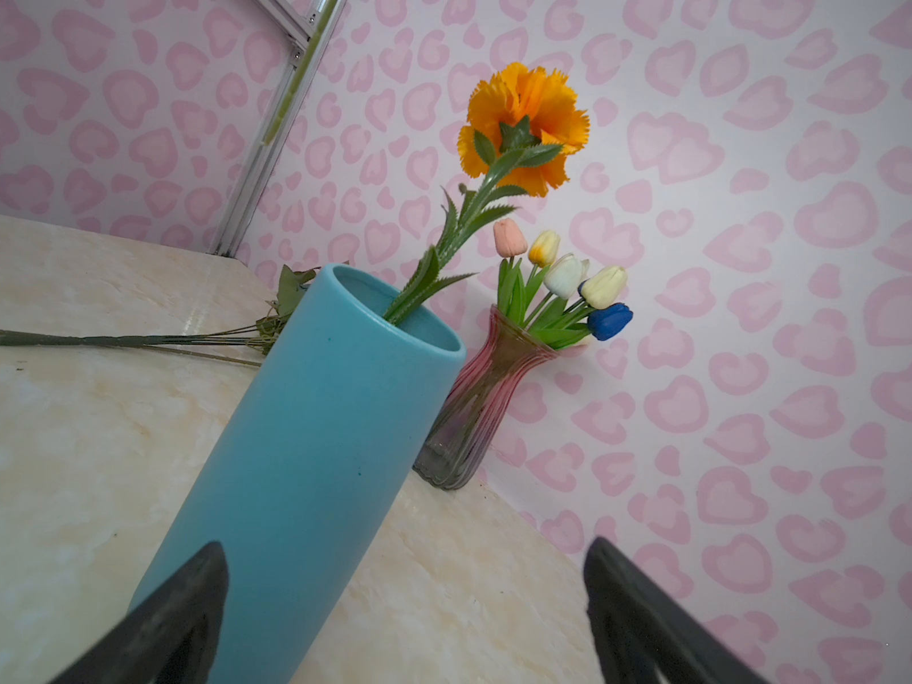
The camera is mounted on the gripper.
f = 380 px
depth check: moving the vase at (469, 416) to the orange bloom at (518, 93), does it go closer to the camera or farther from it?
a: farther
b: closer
b
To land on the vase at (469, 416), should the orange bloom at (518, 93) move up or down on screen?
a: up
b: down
b
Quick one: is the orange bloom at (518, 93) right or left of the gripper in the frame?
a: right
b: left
a
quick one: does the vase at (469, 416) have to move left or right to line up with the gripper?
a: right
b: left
b
